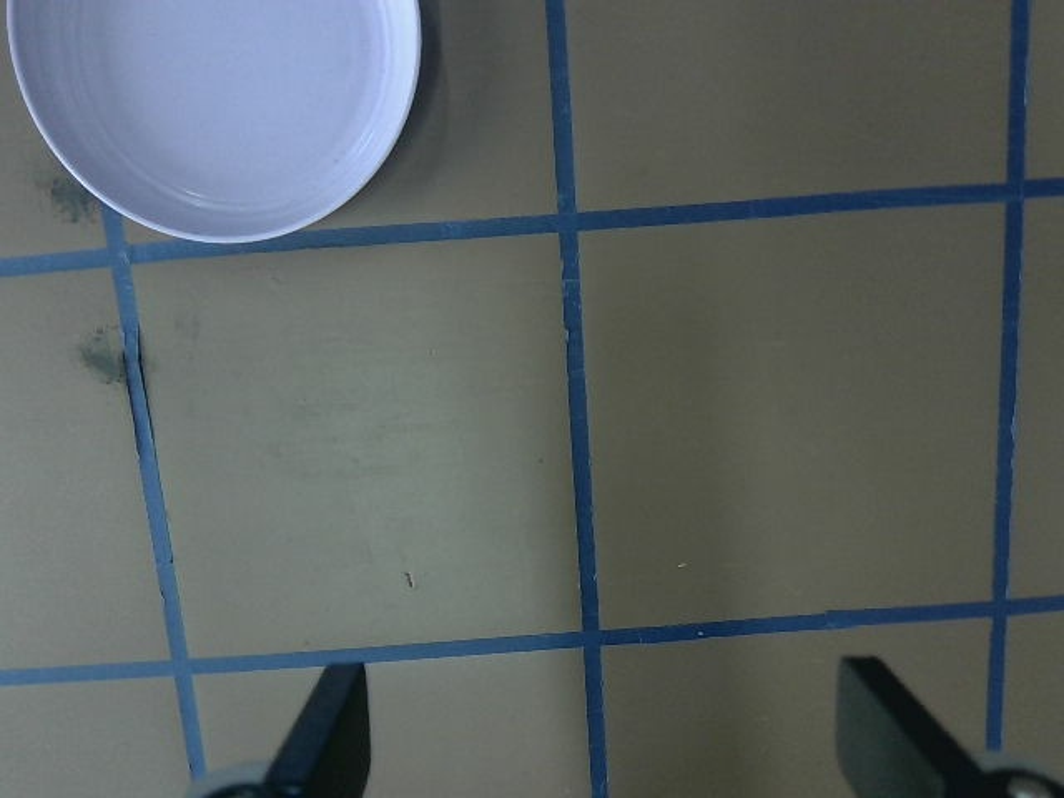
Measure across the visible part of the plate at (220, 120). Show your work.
Actual size ≈ 18.1 cm
Opposite edges: (35, 121), (404, 121)
Size in pixels = 404 - 35 = 369 px
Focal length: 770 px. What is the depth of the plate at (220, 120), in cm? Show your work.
Distance = focal length · actual size / size in pixels = 770 · 18.1 / 369 = 37.8 cm
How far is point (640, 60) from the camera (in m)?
0.398
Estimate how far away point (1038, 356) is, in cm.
42.7
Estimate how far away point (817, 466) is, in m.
0.437
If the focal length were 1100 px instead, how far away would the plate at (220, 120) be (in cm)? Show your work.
Distance = focal length · actual size / size in pixels = 1100 · 18.1 / 369 = 54.0 cm
